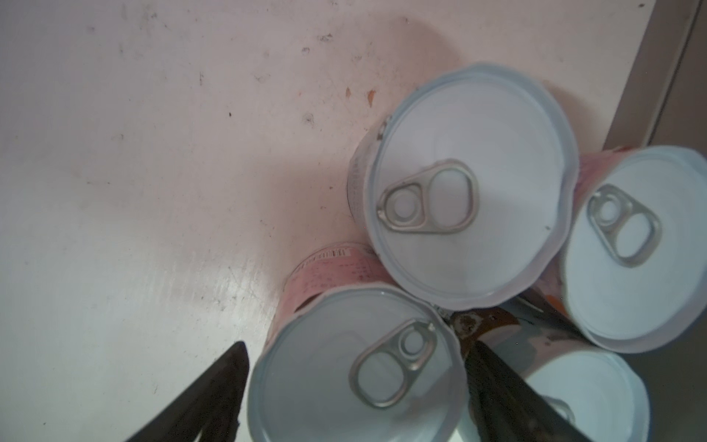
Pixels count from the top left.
Estimate how much forward motion is left before the fingertips draw even with the pink-labelled can at pixel (x=624, y=280).
Answer:
12 millimeters
Do I correct left or right to get aligned with the pink-labelled can at pixel (x=624, y=280)?
Answer:
right
Along the tool's pointing axis, how far past the tip is the lid at pixel (x=472, y=180)?
Answer:
15 millimeters
Self-check: in my camera frame, up or down to aim at the pink-labelled can at pixel (x=624, y=280)?
Answer:
up
Which way, and how far, should the hand shift sideways to be centered on the lid at pixel (x=472, y=180)?
Answer:
right by 39 millimeters
As viewed from the wrist camera, by how much is the lid at pixel (x=472, y=180) above or below the gripper's line?
Answer:
up by 62 millimeters
